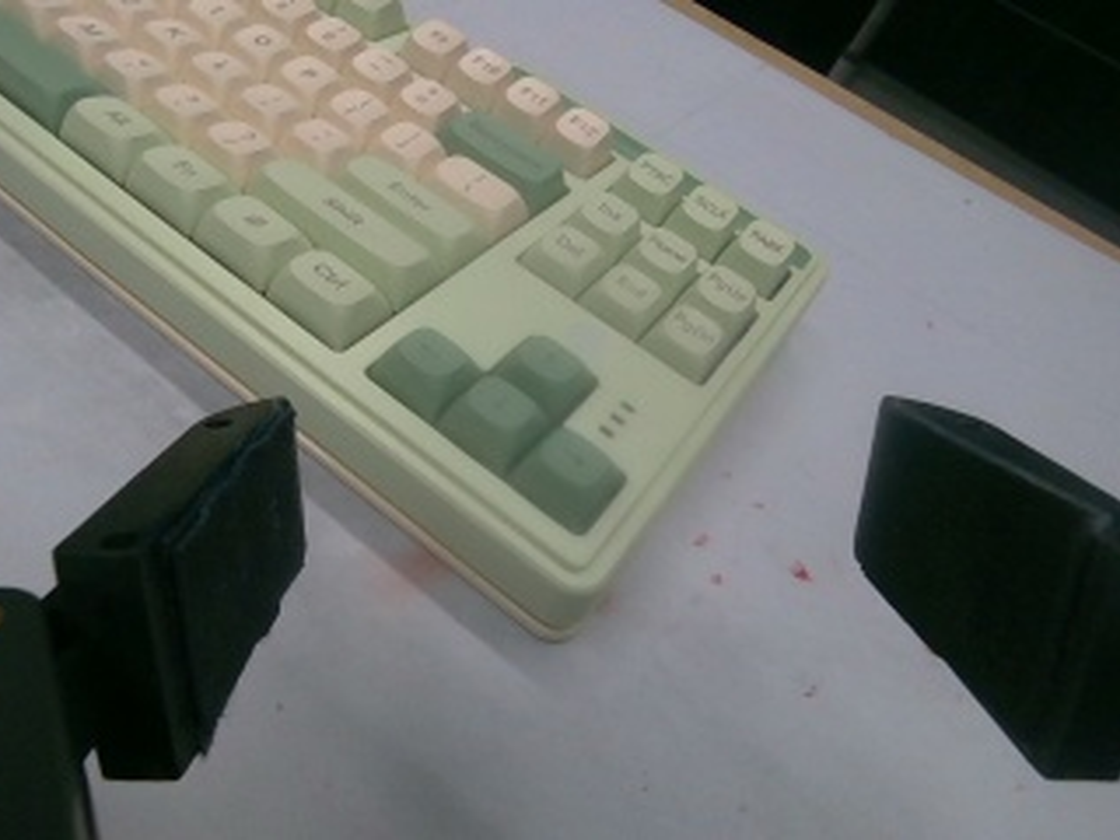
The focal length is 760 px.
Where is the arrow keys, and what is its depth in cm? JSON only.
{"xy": [495, 411], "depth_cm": 15.7}
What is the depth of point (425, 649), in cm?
15.1
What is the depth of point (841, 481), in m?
0.221
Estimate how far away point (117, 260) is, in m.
0.174
